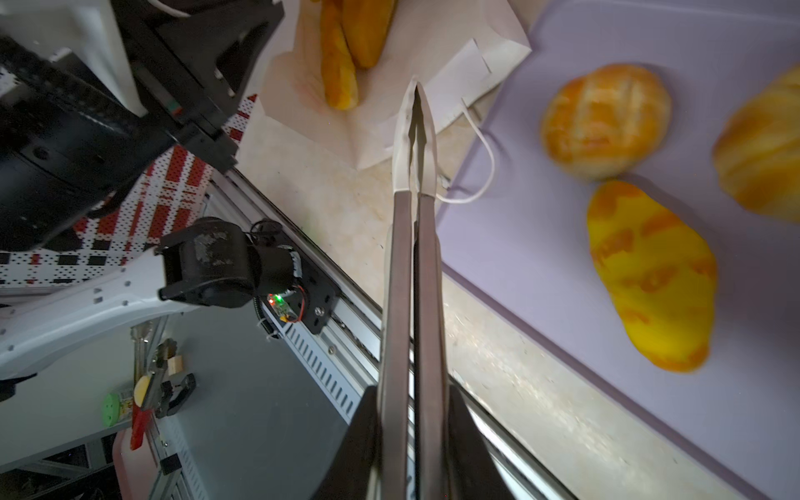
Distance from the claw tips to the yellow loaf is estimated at 185 mm.
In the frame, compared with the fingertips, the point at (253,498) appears lower.
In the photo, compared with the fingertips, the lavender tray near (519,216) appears higher.
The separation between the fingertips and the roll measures 212 mm.
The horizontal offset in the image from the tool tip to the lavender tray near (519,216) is 109 mm right.
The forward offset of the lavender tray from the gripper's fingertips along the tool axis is 181 mm.
